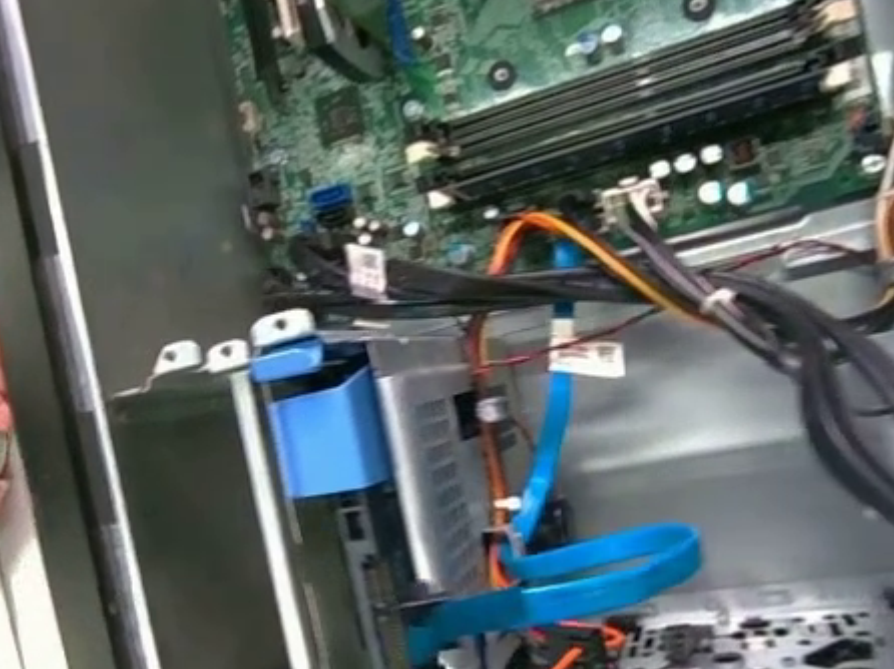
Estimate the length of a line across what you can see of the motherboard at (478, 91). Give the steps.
True span ≈ 25.7 cm
Opposite edges: (237, 91), (872, 91)
Span in the image = 872 − 237 = 635 px
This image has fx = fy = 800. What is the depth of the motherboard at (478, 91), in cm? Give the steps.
Depth = focal length × true span ÷ span in the image = 800 × 25.7 ÷ 635 = 32.4 cm
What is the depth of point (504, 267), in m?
0.284
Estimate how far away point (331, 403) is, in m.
0.204
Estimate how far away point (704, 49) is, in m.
0.285
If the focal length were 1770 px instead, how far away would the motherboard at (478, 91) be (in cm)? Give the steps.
Depth = focal length × true span ÷ span in the image = 1770 × 25.7 ÷ 635 = 71.6 cm
